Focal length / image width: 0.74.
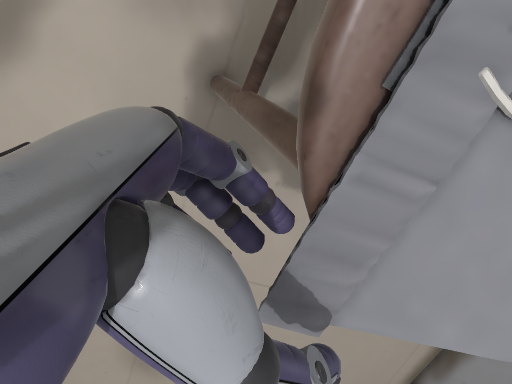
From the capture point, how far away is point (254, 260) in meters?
0.76

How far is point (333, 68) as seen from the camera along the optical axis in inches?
5.80

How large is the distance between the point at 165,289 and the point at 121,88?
0.57 meters

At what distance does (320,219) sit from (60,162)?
4.42 inches

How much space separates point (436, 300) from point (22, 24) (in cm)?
61.4

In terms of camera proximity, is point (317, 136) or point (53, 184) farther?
point (317, 136)

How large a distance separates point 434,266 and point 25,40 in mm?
606

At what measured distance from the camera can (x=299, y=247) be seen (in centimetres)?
17.5

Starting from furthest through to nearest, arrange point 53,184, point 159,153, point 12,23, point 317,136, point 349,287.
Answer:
1. point 12,23
2. point 349,287
3. point 317,136
4. point 159,153
5. point 53,184

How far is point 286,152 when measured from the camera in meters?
0.28

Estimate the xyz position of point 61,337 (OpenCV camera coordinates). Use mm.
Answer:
(-31, 23, 60)

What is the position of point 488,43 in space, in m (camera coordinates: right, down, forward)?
(0.078, -0.050, 0.129)

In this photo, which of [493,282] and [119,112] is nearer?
[119,112]

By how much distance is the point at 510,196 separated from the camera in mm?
166

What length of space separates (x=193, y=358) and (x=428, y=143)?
115 millimetres

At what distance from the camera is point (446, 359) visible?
89.6cm

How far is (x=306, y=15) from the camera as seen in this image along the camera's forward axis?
55.0 centimetres

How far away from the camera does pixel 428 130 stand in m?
0.14

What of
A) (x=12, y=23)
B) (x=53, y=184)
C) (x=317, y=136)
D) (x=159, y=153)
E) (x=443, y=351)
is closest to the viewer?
(x=53, y=184)

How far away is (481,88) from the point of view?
0.14m

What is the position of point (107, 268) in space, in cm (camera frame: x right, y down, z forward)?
(-2.9, 1.5, 7.4)

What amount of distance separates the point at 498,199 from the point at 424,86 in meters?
0.07
